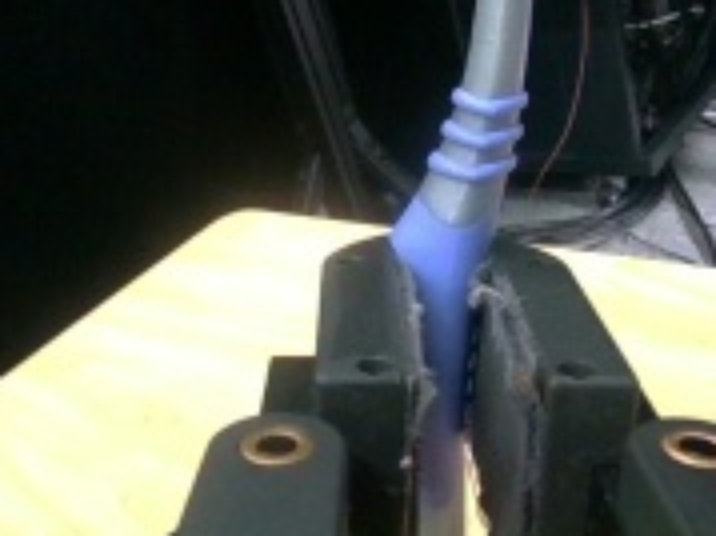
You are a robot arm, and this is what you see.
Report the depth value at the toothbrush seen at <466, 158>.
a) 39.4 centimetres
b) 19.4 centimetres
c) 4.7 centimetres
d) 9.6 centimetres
d
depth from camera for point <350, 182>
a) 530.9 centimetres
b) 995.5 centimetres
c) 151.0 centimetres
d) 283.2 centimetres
c
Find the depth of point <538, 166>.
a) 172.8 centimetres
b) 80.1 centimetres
a
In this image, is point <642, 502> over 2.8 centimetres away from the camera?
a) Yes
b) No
a
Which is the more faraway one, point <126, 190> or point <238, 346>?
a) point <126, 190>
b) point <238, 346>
a
